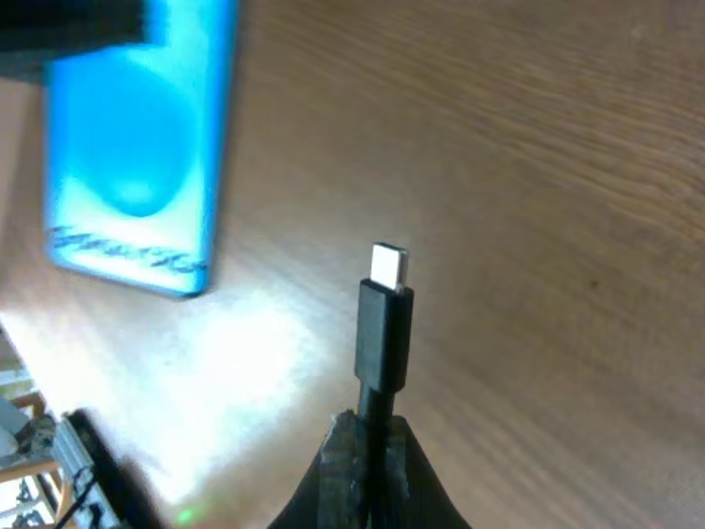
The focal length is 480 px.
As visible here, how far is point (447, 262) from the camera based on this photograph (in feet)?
0.978

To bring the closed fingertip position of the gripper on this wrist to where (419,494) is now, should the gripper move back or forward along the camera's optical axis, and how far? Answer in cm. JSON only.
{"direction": "back", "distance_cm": 3.4}

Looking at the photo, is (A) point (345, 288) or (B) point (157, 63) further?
(A) point (345, 288)

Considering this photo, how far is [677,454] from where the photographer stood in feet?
0.719

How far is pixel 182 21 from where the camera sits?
174 mm

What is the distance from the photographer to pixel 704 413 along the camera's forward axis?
213 millimetres

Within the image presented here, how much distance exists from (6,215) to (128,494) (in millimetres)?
507

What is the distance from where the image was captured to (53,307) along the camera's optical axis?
0.679 metres

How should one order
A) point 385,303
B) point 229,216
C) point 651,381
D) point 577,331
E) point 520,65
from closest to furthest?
point 385,303 < point 651,381 < point 577,331 < point 520,65 < point 229,216

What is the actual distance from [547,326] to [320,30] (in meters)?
0.275

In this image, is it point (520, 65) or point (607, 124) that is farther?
point (520, 65)

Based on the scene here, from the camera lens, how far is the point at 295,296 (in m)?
0.381

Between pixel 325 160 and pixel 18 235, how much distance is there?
25.12 inches

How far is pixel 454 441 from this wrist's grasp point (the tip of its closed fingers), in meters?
0.221

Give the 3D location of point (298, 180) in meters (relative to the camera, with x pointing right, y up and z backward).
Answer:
(-0.042, 0.067, -0.381)

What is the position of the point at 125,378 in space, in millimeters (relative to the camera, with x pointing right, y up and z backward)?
(-256, -129, -553)

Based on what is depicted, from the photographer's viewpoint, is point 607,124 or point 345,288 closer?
point 607,124

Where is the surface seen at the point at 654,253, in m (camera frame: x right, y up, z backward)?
(0.149, 0.005, -0.226)

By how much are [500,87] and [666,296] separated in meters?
0.147

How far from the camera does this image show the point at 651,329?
0.227 m

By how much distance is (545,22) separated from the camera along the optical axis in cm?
26.0

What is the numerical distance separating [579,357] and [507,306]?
47mm

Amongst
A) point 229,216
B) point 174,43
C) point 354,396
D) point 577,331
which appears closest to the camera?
point 174,43

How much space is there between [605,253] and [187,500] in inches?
17.53

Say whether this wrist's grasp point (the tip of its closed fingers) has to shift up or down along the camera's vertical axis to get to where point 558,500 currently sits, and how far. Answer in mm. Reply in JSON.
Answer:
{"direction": "down", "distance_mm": 95}

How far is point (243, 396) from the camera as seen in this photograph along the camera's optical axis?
421 mm

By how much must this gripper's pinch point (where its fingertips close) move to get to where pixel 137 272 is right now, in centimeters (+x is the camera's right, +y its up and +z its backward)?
(-8.9, 3.1, -9.6)
